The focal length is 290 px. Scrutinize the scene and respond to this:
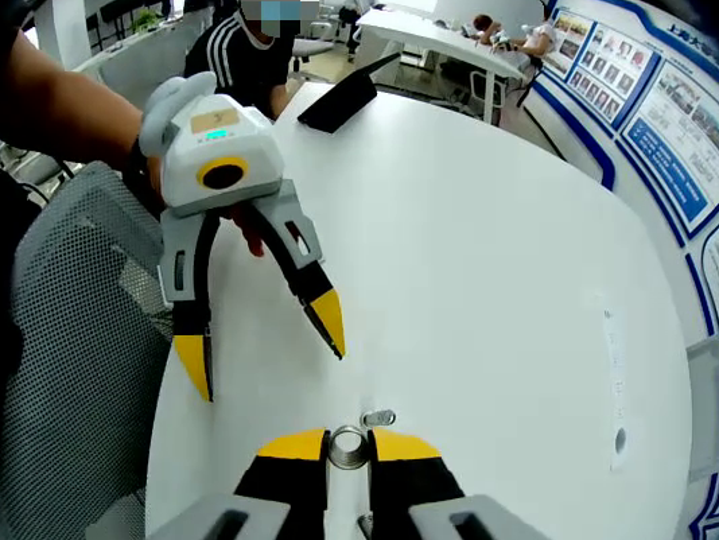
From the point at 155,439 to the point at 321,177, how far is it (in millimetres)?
357

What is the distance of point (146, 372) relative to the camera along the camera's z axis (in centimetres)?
20.7

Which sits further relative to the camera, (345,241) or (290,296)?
(345,241)

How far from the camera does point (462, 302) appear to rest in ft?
0.967

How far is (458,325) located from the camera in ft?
0.916

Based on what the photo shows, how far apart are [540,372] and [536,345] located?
0.109 feet

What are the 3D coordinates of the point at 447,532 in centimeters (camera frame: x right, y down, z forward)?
(2.0, 5.5, 3.9)

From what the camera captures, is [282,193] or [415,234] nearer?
[282,193]

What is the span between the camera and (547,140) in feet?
7.832

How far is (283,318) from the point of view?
25.3 centimetres

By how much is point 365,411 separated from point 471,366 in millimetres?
116

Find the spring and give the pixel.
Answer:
[346,449]

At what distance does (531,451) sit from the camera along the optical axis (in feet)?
0.704

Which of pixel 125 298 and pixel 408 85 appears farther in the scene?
pixel 408 85

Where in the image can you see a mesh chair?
(77, 368)

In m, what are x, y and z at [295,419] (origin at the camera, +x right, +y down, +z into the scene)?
(-0.053, 0.123, 0.207)

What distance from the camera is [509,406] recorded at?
240 millimetres

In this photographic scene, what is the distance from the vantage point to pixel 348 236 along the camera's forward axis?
0.315m

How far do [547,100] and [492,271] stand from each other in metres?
3.650
